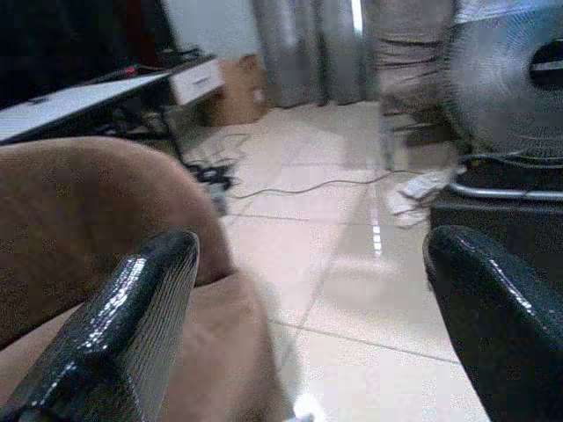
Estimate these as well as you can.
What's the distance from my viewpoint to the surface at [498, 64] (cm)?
69.7 centimetres
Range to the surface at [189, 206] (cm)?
74.3 centimetres
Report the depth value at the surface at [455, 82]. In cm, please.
76.5 centimetres
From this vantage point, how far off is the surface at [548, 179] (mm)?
800 millimetres
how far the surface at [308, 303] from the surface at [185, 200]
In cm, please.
54.8 centimetres
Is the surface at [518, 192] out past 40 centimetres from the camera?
yep
